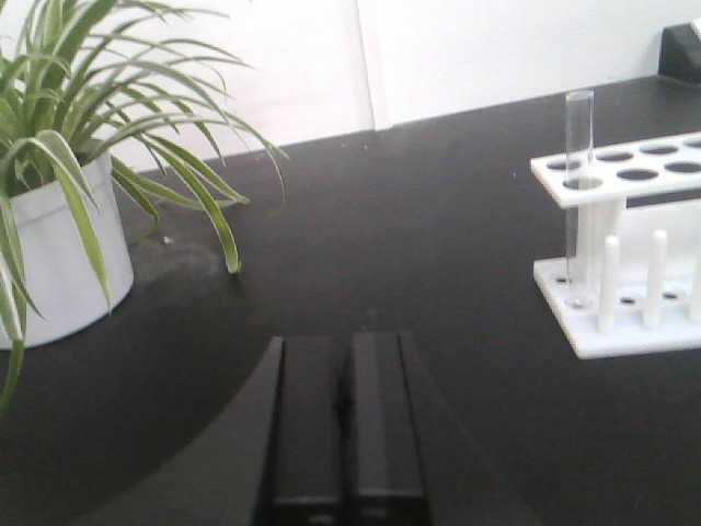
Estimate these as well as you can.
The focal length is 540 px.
(1) How far into the scene is pixel <358, 307>, counting from the camera? Round it.
Solution: 42 centimeters.
(2) What's the z-distance of pixel <617, 450> from the camera? Round it.
Solution: 27 centimeters.
(3) what is distance of pixel <487, 159> to the camera
Round it.
Solution: 66 centimeters.
(4) please estimate depth for pixel <608, 182>
Round it.
Solution: 34 centimeters.
(5) Which is more close to camera, pixel <578, 27> or pixel <136, 364>?
Solution: Pixel <136, 364>.
(6) What is the Euclidean distance between pixel <608, 182> and pixel <358, 307>? Round it.
Solution: 20 centimeters.
(7) How far from the camera would you say pixel <305, 501> is? Round it.
Solution: 8 centimeters.
